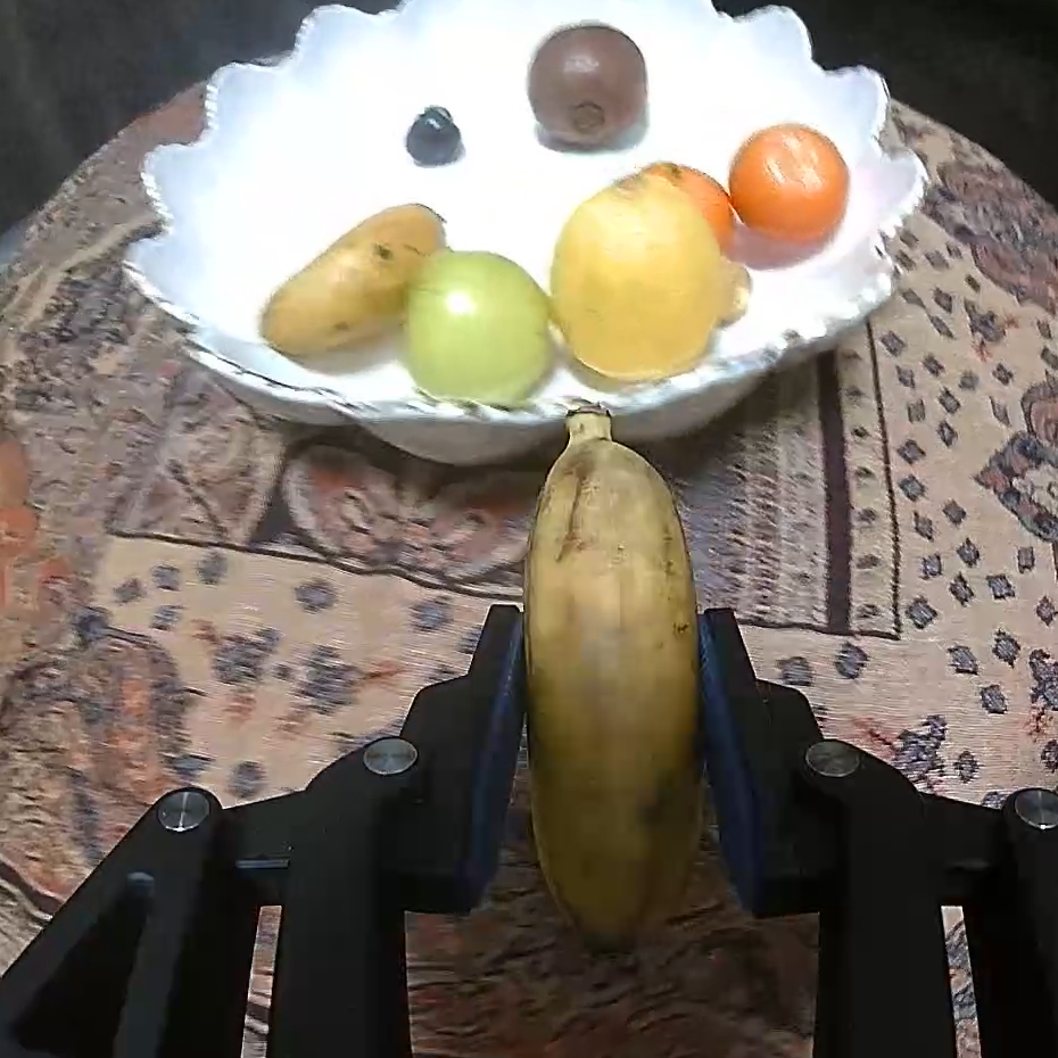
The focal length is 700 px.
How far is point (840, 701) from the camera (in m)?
0.182
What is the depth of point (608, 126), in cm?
28.4
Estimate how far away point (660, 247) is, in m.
0.185
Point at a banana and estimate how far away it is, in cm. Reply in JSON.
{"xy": [608, 583], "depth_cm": 11.0}
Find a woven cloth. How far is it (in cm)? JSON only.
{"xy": [96, 588], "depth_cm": 18.7}
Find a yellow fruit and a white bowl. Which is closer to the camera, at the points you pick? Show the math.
Yellow fruit: at (639, 280), depth ≈ 18.7 cm
White bowl: at (298, 157), depth ≈ 26.9 cm
Depths: 18.7 < 26.9
Closer: yellow fruit
